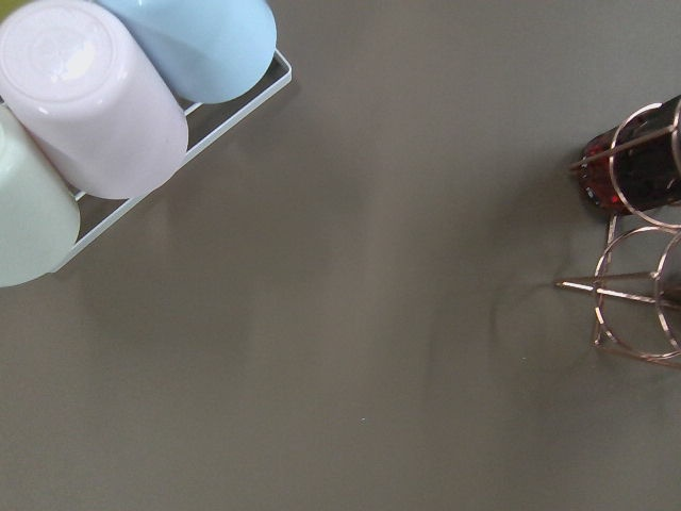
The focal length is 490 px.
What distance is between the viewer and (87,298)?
0.36 metres

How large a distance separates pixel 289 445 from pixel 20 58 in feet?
0.96

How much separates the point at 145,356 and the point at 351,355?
0.501 feet

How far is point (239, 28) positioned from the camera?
0.26 m

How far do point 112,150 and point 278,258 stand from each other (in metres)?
0.15

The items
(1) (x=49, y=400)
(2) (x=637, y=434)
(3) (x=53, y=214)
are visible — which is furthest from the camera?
(2) (x=637, y=434)

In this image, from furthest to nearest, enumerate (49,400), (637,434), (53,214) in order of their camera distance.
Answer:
1. (637,434)
2. (49,400)
3. (53,214)

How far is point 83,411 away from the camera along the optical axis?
358 millimetres

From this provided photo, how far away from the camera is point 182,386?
365 millimetres

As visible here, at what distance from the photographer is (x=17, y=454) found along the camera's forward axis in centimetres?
35.3

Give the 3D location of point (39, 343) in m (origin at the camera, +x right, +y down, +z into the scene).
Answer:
(-0.219, 0.062, 0.359)

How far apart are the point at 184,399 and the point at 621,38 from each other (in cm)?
45.6

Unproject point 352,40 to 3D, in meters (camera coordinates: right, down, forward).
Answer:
(0.009, -0.173, 0.393)

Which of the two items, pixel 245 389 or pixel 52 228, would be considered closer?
pixel 52 228

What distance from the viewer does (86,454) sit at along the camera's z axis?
0.36 m

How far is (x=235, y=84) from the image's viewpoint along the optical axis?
0.29m

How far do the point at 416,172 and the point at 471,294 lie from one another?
0.342ft

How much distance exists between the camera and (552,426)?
15.11 inches

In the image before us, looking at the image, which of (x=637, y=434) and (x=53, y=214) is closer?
(x=53, y=214)

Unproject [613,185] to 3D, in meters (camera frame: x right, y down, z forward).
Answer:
(0.201, -0.054, 0.365)

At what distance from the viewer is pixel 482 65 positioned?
15.77 inches

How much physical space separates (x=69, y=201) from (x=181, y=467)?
207mm

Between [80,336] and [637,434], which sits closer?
[80,336]
